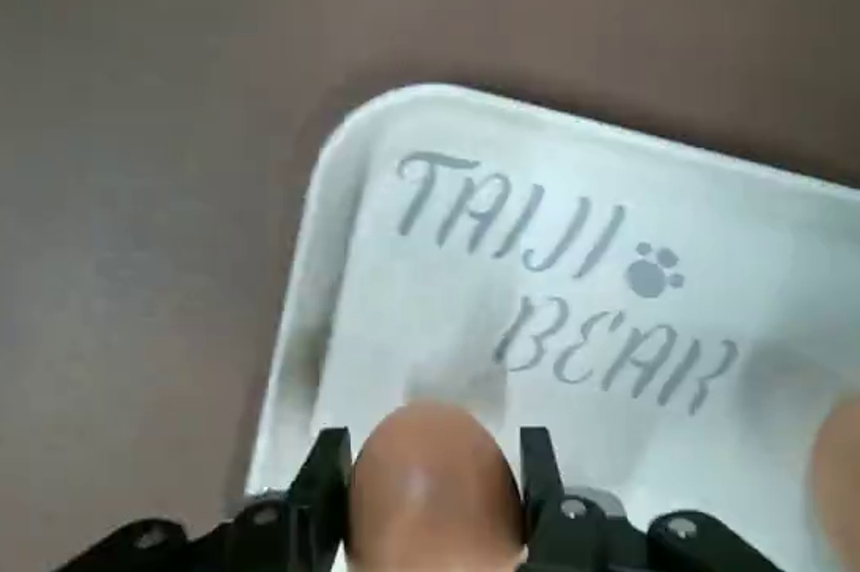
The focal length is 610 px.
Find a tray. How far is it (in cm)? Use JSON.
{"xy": [670, 305], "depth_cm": 17.0}
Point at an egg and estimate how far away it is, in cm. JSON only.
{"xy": [433, 498], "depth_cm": 13.0}
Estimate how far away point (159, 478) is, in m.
0.19
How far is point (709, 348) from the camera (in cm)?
17.1
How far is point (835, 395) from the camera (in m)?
0.17
